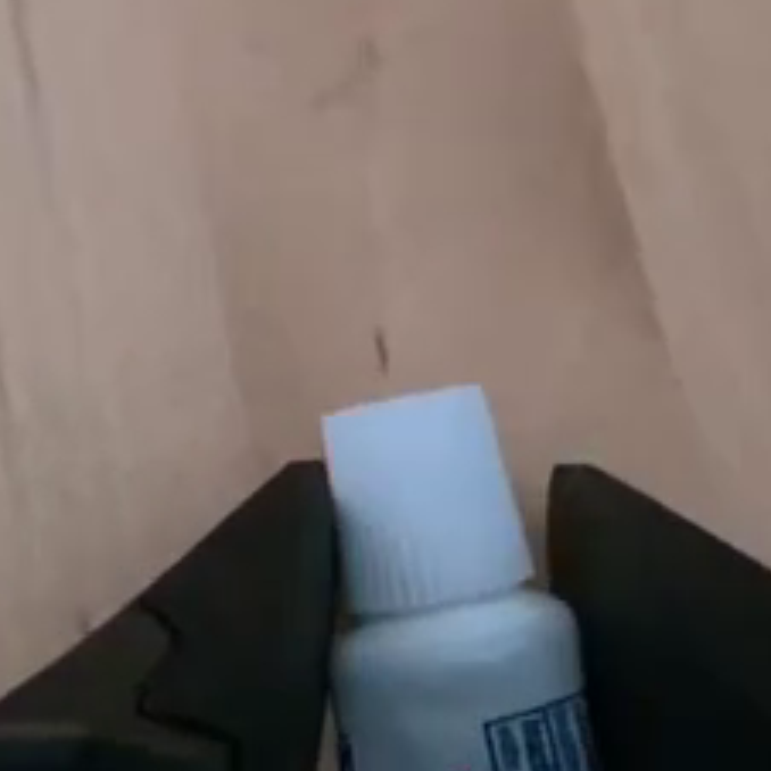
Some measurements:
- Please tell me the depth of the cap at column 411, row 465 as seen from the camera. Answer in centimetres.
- It's about 8.6 cm away.
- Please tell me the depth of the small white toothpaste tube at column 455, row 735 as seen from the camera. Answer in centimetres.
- It's about 7.9 cm away.
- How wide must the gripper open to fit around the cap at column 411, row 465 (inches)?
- My estimate is 0.5 in.
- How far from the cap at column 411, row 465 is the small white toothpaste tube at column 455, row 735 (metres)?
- Looks like 0.020 m.
